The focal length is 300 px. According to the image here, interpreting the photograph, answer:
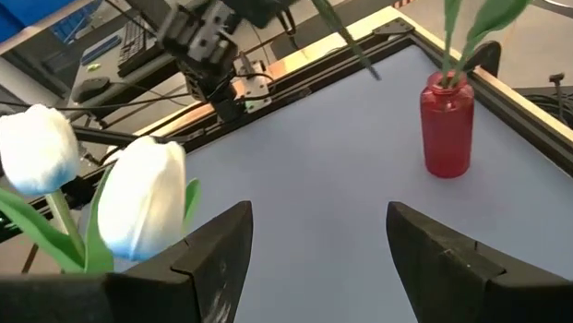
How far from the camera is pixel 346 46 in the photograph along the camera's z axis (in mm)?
606

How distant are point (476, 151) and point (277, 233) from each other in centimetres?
27.9

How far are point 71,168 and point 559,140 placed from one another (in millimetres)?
451

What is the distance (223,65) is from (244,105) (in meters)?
0.352

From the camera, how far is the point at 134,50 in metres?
0.867

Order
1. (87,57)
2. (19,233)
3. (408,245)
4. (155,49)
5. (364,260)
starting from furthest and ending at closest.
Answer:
(87,57) > (155,49) > (19,233) > (364,260) > (408,245)

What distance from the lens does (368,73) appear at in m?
0.552

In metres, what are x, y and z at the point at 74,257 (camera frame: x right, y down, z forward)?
(-0.128, 0.058, 0.180)

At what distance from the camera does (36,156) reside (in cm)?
16.1

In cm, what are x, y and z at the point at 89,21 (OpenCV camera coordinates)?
(-169.5, -119.9, 258.8)

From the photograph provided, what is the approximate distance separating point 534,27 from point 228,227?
2073mm

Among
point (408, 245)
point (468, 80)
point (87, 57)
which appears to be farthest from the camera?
point (87, 57)

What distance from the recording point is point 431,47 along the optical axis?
1.630ft

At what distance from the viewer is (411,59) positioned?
52.5 centimetres

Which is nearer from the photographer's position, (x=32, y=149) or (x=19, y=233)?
(x=32, y=149)

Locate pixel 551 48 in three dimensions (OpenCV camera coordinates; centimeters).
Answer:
(126.5, -54.0, 138.5)

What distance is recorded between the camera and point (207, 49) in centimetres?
22.9

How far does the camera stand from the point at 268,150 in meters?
0.523

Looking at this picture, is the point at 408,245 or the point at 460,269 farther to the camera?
the point at 408,245

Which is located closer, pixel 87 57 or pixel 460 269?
pixel 460 269

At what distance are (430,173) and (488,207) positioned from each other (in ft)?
0.246

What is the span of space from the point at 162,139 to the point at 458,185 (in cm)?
51.8

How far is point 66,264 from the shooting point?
0.180m
